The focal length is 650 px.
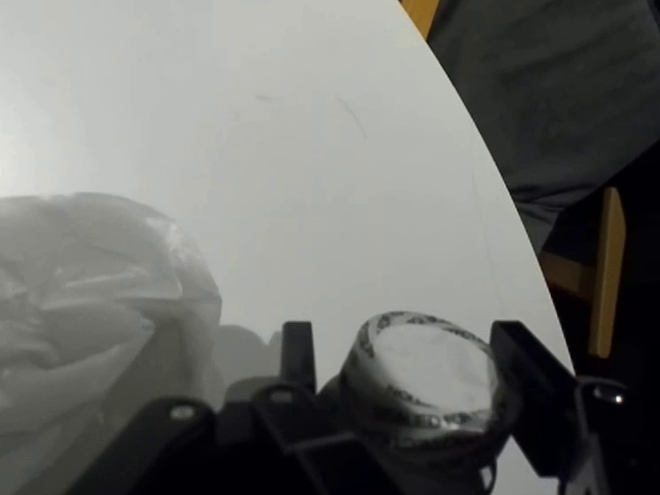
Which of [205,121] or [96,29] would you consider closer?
[96,29]

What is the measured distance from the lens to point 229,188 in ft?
0.949

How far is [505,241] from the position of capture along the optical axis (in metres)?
0.502

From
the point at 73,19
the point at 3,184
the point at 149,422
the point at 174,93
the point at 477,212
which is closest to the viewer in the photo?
the point at 149,422

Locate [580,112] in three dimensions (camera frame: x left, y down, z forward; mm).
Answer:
(-403, -217, 1087)

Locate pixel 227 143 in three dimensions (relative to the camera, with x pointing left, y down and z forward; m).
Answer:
(0.046, -0.047, 0.292)

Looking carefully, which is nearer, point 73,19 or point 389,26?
point 73,19

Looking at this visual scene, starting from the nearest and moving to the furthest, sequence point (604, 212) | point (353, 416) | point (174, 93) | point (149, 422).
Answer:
point (149, 422)
point (353, 416)
point (174, 93)
point (604, 212)

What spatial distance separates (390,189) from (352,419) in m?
0.261

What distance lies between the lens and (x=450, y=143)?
45.8 cm

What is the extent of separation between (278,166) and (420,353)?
187mm

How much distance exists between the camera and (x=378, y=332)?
15.0 centimetres

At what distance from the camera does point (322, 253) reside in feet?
1.093

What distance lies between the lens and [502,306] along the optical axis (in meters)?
0.480

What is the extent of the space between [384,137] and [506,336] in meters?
0.249

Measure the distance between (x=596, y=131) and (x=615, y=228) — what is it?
248mm

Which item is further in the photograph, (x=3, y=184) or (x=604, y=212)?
(x=604, y=212)

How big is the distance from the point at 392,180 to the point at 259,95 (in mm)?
112

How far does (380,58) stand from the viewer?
1.321 feet

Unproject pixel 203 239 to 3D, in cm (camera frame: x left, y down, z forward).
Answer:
(5.4, -0.3, 27.3)

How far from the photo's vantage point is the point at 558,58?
1046 millimetres

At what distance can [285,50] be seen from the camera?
33.4 cm

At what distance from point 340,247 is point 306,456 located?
25.1 cm
